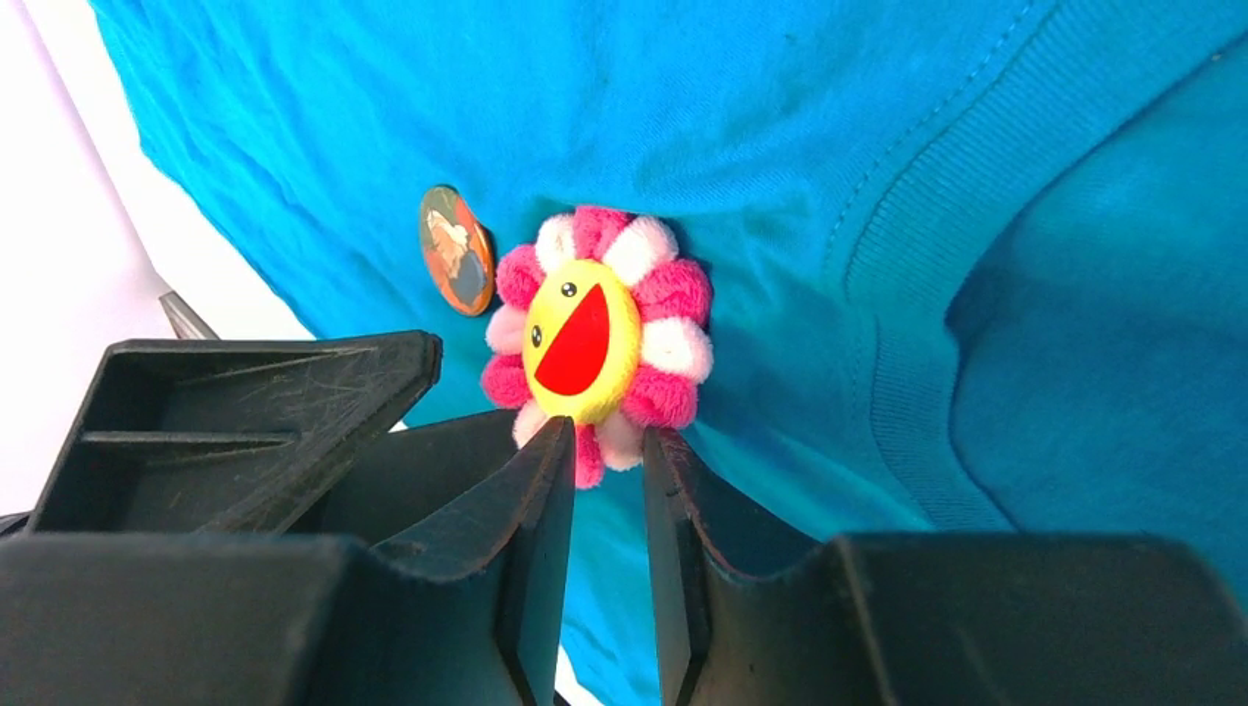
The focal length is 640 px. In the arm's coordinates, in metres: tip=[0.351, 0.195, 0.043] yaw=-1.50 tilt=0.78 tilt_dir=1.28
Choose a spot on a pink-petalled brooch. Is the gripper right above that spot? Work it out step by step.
Pink-petalled brooch: pixel (595, 337)
Where the gripper would land: (612, 426)
Offset right in the picture ~ -0.011 m
Offset up in the picture ~ 0.017 m
Picture right, in the arm's axes = (cos(yaw), sin(yaw)) = (cos(-1.50), sin(-1.50)) = (0.071, -0.997)
Picture up, in the arm's axes = (-sin(yaw), cos(yaw)) = (0.997, 0.071)
Move = offset right * picture right + offset up * picture up = -0.011 * (0.071, -0.997) + 0.017 * (0.997, 0.071) = (0.016, 0.012) m
Goal = tip + move = (0.351, 0.195) + (0.016, 0.012) = (0.367, 0.207) m
Distance to move = sqrt(0.016**2 + 0.012**2) = 0.02000 m
Lined up (within 0.02 m)? 0.02000 >= 0.02, so no
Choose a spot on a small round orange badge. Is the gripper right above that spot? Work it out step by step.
Small round orange badge: pixel (456, 253)
Where the gripper would land: (612, 426)
Offset right in the picture ~ -0.090 m
Offset up in the picture ~ 0.005 m
Picture right, in the arm's axes = (cos(yaw), sin(yaw)) = (cos(-1.50), sin(-1.50)) = (0.071, -0.997)
Picture up, in the arm's axes = (-sin(yaw), cos(yaw)) = (0.997, 0.071)
Move = offset right * picture right + offset up * picture up = -0.090 * (0.071, -0.997) + 0.005 * (0.997, 0.071) = (-0.001, 0.090) m
Goal = tip + move = (0.351, 0.195) + (-0.001, 0.090) = (0.350, 0.285) m
Distance to move = sqrt((-0.001)**2 + 0.090**2) = 0.090 m
Lined up (within 0.02 m)? 0.090 >= 0.02, so no
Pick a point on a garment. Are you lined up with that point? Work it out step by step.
Garment: pixel (942, 177)
Where the gripper would land: (612, 426)
Offset right in the picture ~ 0.048 m
Offset up in the picture ~ 0.066 m
Picture right, in the arm's axes = (cos(yaw), sin(yaw)) = (cos(-1.50), sin(-1.50)) = (0.071, -0.997)
Picture up, in the arm's axes = (-sin(yaw), cos(yaw)) = (0.997, 0.071)
Move = offset right * picture right + offset up * picture up = 0.048 * (0.071, -0.997) + 0.066 * (0.997, 0.071) = (0.069, -0.043) m
Goal = tip + move = (0.351, 0.195) + (0.069, -0.043) = (0.420, 0.152) m
Distance to move = sqrt(0.069**2 + (-0.043)**2) = 0.081 m
Lined up (within 0.02 m)? 0.081 >= 0.02, so no
